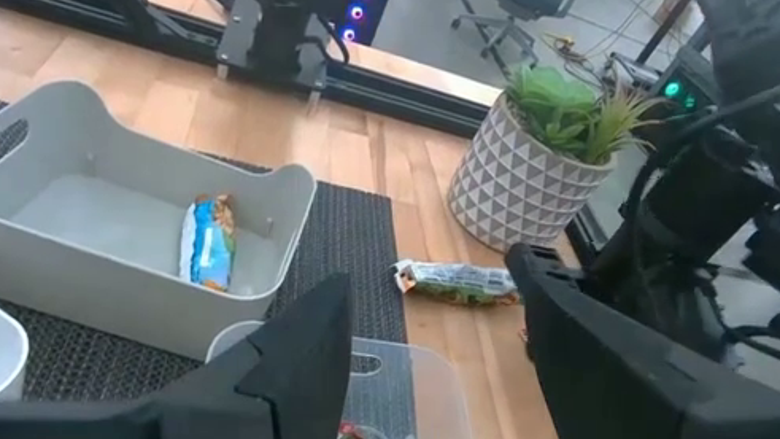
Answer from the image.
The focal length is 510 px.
(1) Would the gripper still be short of the silver bar after advancing 50 centimetres in the direction it points? Yes or no?
Solution: No.
(2) Tell me whether the jaws would still fall short of the grey tray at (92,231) once pushed 10 centimetres along their axis. Yes or no?
Solution: Yes.
(3) Lateral offset, tool tip to the grey tray?
Solution: 22.6 centimetres left.
(4) The potted plant — how far ahead of the fingertips along the approach axis?
Solution: Roughly 36.9 centimetres.
(5) How far do I need to slide sideways to line up with the potted plant?
Solution: 14.3 centimetres right.
